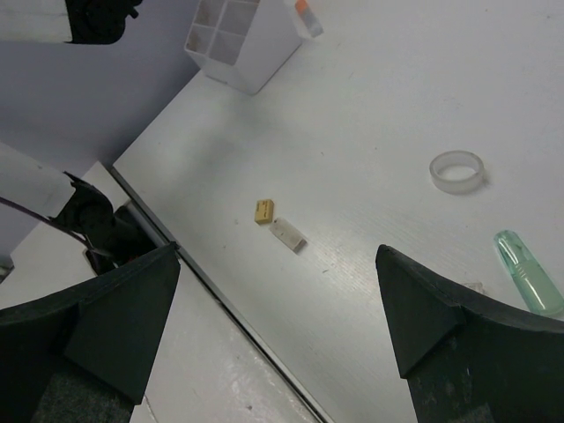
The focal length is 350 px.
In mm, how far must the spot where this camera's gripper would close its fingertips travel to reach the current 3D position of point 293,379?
274

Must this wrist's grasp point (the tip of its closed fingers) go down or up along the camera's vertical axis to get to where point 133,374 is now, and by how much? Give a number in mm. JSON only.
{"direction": "down", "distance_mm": 33}

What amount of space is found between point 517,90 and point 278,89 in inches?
14.42

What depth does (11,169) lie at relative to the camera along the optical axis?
39.7cm

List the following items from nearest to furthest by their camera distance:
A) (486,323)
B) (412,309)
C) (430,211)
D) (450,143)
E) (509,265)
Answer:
(486,323) < (412,309) < (509,265) < (430,211) < (450,143)

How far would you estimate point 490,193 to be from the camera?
14.56 inches

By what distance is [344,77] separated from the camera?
0.56 metres

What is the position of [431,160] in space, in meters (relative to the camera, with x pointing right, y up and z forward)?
(0.172, 0.059, 0.419)

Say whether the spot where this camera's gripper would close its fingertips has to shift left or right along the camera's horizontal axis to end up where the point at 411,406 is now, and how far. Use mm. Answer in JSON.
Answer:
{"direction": "right", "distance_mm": 44}

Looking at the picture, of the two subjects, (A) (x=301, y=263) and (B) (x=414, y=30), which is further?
(B) (x=414, y=30)

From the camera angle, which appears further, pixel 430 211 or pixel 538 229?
pixel 430 211

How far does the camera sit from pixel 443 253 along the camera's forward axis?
36.2 centimetres

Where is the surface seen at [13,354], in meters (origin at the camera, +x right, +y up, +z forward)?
(-0.050, -0.026, 0.062)

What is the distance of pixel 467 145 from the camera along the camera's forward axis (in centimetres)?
40.7

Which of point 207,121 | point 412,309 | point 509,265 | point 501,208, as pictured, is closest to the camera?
point 412,309

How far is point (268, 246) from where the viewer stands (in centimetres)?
46.5

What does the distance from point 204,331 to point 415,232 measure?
0.29 m

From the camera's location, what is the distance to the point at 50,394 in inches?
2.83

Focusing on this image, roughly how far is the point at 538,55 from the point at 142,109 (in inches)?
28.75

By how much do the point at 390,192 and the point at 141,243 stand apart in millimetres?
394

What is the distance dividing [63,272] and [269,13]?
58.9 cm

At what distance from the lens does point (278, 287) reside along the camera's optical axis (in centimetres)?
42.9

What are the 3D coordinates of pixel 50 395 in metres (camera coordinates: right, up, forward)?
(-0.050, -0.039, 0.072)

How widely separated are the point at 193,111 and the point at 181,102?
62 millimetres

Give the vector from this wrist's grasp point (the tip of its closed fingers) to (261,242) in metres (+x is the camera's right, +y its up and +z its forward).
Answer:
(-0.033, -0.027, 0.324)

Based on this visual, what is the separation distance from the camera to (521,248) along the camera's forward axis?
32.7 centimetres

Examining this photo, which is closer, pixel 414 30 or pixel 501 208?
pixel 501 208
